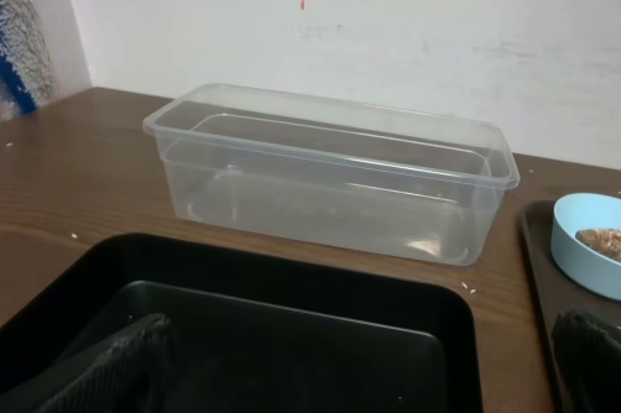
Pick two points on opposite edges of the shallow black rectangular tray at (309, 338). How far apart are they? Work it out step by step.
Physical size ≈ 27.0 cm
Opposite edges: (11, 319), (472, 329)
Size in pixels = √((472 − 11)² + (329 − 319)²) = 461 px
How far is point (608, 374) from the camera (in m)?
0.08
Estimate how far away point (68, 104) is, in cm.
58.4
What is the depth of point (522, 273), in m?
0.37
